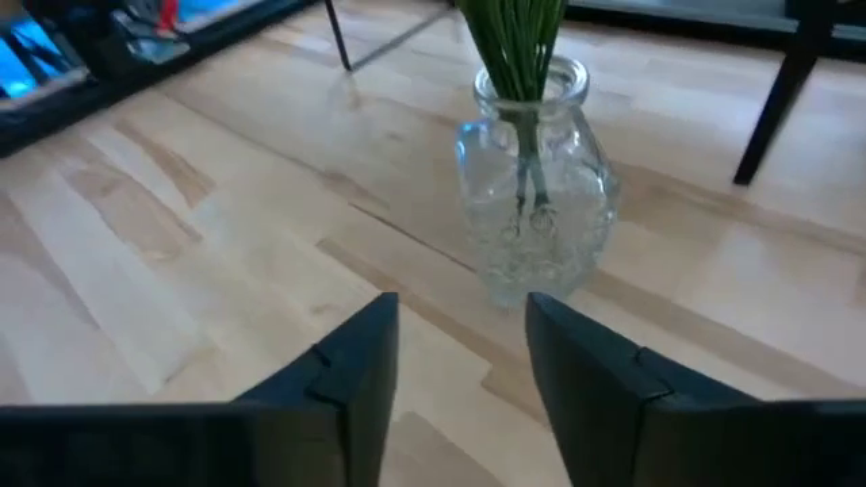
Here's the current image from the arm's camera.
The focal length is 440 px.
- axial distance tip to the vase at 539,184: 9.1 cm
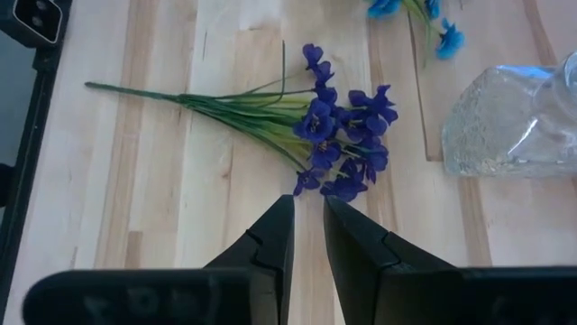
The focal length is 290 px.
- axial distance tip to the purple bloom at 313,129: 11.5 cm
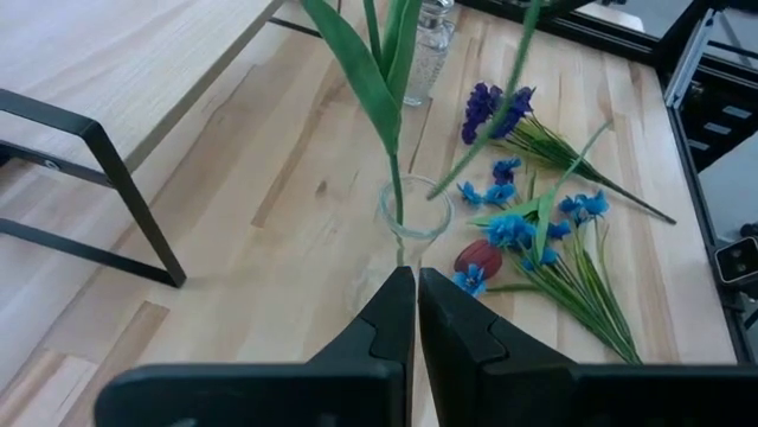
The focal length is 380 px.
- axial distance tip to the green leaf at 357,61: 7.7 cm
